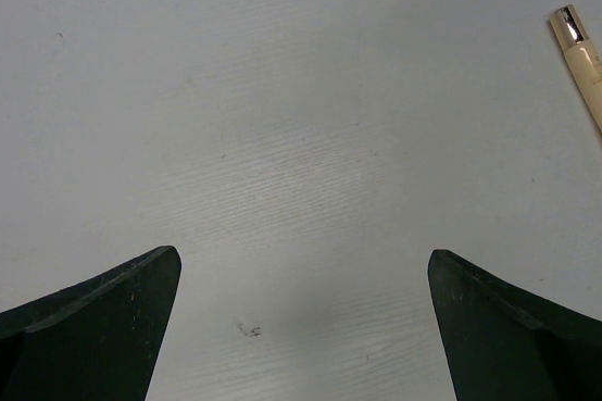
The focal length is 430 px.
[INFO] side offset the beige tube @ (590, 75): 19.9 centimeters to the right
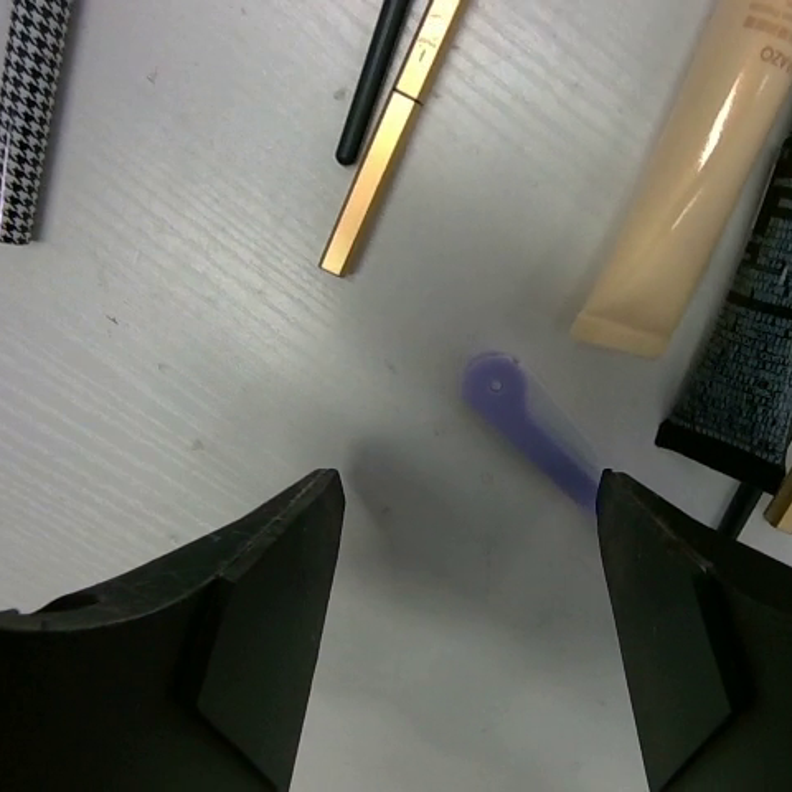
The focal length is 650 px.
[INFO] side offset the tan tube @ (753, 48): 5.2 centimeters to the right
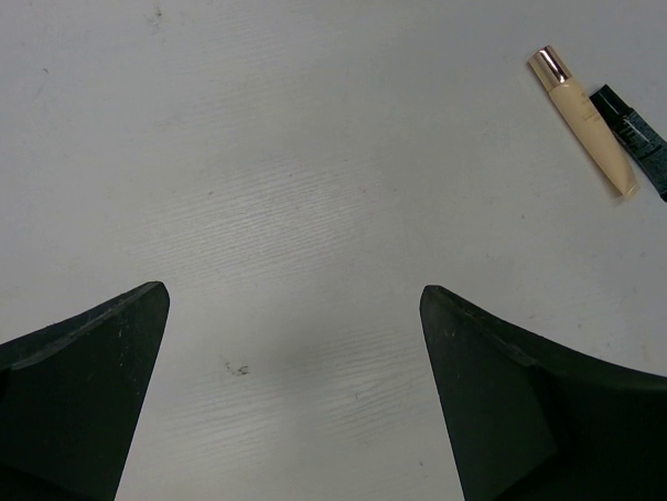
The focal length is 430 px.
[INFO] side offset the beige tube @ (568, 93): 18.9 centimeters to the right
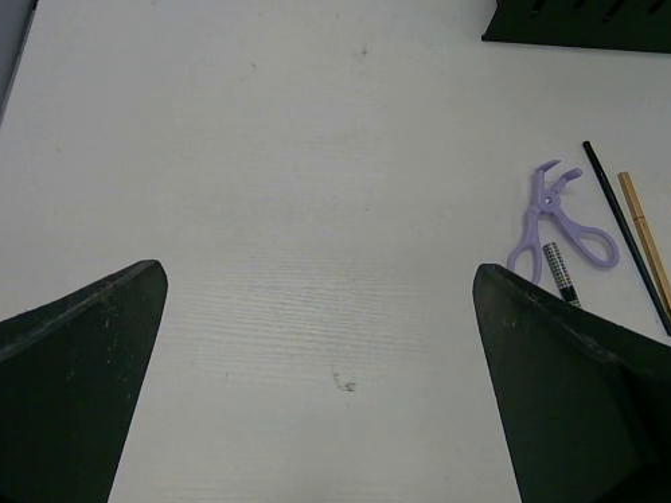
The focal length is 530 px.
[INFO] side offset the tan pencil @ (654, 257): 24.7 centimeters to the right
